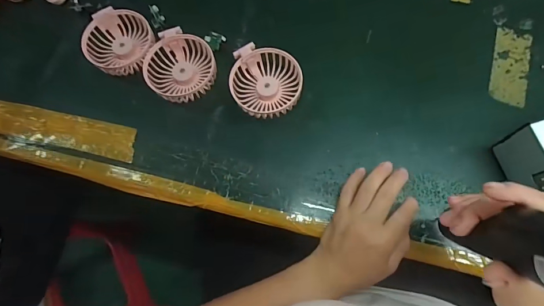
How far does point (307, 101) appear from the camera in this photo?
427 millimetres

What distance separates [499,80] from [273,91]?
11.43 inches

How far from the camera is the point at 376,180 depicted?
1.160ft

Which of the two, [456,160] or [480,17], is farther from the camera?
[480,17]

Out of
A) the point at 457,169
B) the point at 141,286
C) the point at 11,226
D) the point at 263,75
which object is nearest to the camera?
the point at 457,169

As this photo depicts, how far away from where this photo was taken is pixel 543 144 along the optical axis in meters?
0.310

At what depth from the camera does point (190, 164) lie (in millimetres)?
428

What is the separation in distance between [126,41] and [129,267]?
0.635 m

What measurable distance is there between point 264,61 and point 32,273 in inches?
20.34

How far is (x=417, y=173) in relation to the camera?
39.5 cm

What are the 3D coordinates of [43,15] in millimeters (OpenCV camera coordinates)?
(-347, -211, 537)

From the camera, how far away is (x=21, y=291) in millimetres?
566

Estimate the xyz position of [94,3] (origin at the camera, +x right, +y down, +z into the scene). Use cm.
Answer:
(-26.6, -22.6, 52.4)

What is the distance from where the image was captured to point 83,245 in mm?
903

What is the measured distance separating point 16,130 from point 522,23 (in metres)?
0.685

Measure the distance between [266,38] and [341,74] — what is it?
11.6 cm

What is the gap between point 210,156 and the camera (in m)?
0.429

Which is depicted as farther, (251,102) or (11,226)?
(11,226)

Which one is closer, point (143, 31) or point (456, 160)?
point (456, 160)

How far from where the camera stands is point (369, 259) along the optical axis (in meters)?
0.338

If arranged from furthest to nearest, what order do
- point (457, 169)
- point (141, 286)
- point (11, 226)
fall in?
point (141, 286) → point (11, 226) → point (457, 169)

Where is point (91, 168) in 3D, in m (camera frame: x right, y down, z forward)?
(-0.224, 0.020, 0.439)

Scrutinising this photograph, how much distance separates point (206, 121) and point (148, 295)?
0.691 m
